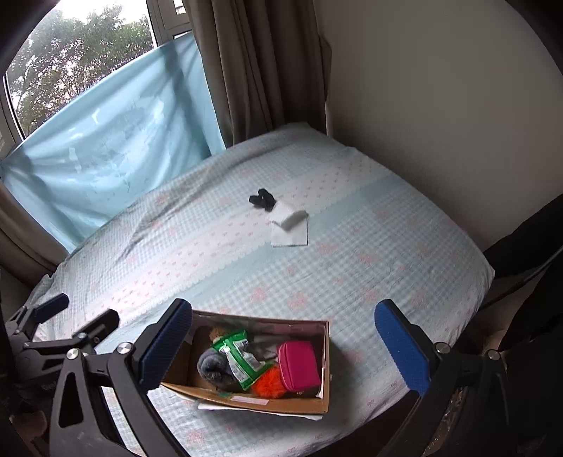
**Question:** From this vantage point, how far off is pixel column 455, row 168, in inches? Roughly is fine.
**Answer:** 21 in

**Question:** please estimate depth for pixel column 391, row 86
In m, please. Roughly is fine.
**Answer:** 0.57 m

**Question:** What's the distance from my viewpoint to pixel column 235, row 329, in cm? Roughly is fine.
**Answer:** 40 cm

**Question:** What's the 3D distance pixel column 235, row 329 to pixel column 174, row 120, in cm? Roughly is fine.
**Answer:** 97 cm

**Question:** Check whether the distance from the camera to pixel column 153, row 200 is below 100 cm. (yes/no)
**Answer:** Yes

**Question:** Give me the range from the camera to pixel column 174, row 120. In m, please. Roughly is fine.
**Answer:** 0.83 m

